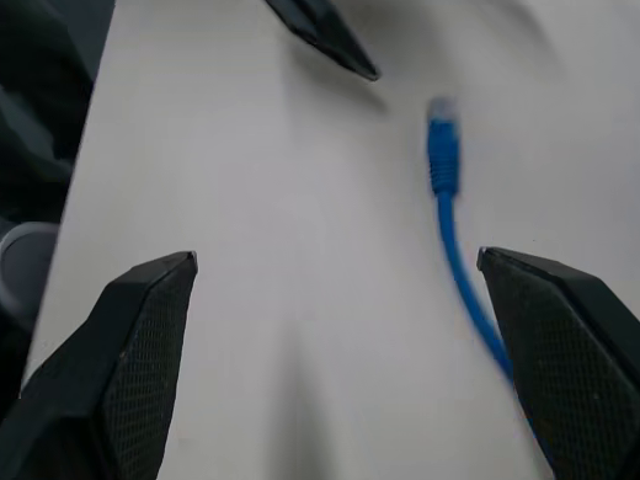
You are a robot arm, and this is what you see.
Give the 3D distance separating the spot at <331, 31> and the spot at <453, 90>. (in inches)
About 2.3in.

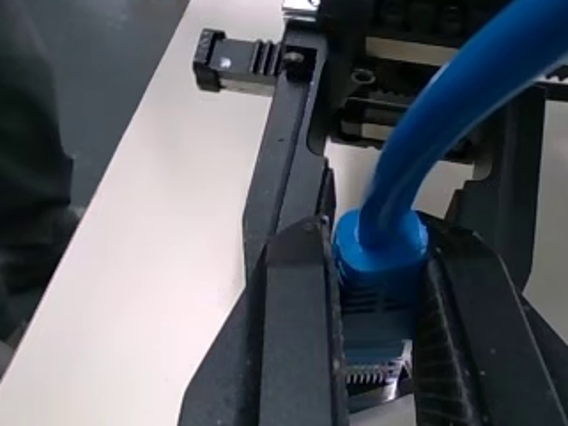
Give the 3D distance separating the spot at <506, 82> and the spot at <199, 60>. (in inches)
About 4.0in.

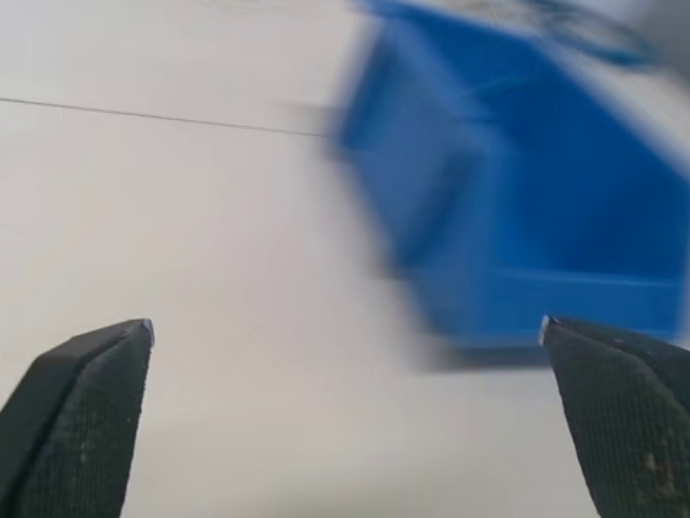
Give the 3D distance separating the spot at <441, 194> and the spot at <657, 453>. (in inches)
About 6.1in.

